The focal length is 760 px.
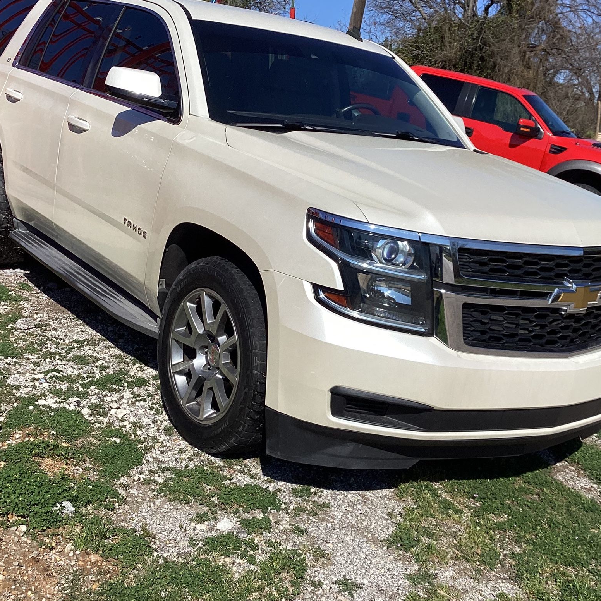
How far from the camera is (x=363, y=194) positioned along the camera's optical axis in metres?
2.83

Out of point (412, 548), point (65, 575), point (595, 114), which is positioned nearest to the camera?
point (65, 575)

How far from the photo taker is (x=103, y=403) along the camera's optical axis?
3.81m

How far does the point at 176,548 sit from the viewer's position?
2.82 meters

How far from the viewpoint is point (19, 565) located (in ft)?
8.49

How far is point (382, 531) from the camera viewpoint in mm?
3171

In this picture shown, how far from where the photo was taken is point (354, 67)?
435 cm

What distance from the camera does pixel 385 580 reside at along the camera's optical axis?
287cm

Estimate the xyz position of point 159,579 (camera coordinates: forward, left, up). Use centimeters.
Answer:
(262, 48, -95)

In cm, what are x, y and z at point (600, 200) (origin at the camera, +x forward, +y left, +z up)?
(358, -141, 47)

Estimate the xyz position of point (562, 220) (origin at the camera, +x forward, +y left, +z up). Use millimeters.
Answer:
(2985, -1028, 313)

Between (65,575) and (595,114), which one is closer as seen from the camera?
(65,575)

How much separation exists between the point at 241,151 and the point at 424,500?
1.74m

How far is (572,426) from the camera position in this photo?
10.3 feet

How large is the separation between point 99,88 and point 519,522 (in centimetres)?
312

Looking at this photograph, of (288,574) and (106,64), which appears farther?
(106,64)

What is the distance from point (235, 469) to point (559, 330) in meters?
1.52

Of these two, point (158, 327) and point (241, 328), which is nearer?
point (241, 328)

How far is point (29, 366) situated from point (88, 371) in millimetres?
302

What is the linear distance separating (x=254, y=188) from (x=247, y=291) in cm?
41

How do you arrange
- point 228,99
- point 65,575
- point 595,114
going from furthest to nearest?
point 595,114 → point 228,99 → point 65,575

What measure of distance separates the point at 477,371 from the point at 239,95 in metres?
1.83

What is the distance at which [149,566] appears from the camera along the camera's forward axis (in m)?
2.69
